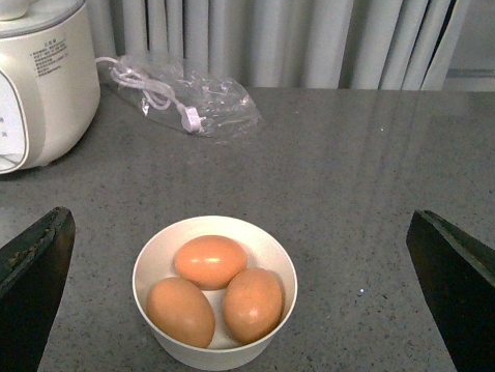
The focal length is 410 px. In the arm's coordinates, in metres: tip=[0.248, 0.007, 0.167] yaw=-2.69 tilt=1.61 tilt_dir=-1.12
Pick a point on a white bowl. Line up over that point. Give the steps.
White bowl: at (210, 354)
Going straight down, the gripper lands: below the image
Error right in the image: about -0.005 m
Error up in the image: about 0.081 m
Image right, in the arm's axes = (cos(yaw), sin(yaw)) = (cos(-2.69), sin(-2.69)) = (-0.900, -0.436)
Image up, in the arm's axes = (-sin(yaw), cos(yaw)) = (0.436, -0.900)
Move = error right * image right + error up * image up = -0.005 * (-0.900, -0.436) + 0.081 * (0.436, -0.900) = (0.040, -0.071) m
Target = tip + move = (0.248, 0.007) + (0.040, -0.071) = (0.288, -0.064) m
Length of the move = sqrt(0.040^2 + (-0.071)^2) = 0.081 m
Lined up before moving (within 0.02 m)? 0.081 >= 0.02, so no
